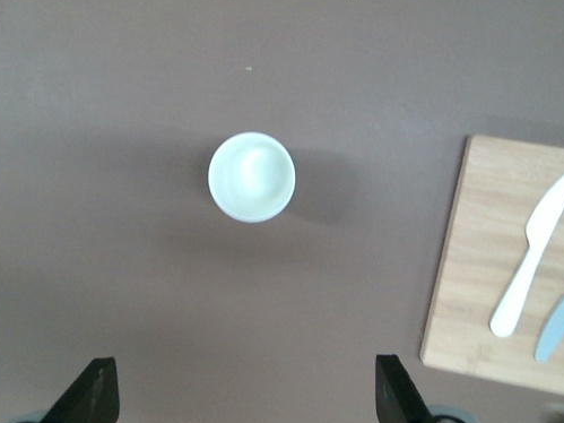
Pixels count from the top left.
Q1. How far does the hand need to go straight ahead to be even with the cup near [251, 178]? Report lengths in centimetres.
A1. Still 26.8 cm.

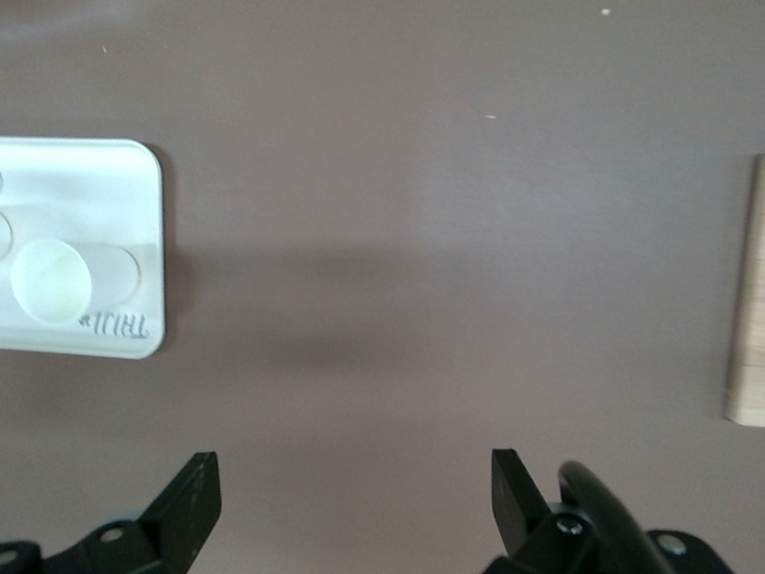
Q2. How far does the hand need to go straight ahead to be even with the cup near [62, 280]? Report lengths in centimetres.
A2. Still 27.6 cm.

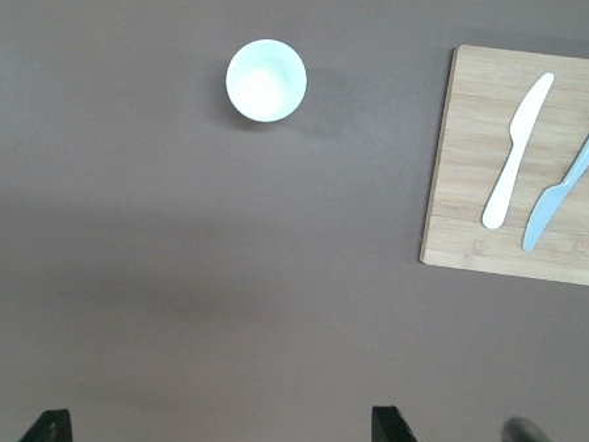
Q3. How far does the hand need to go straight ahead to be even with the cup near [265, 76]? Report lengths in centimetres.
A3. Still 37.9 cm.

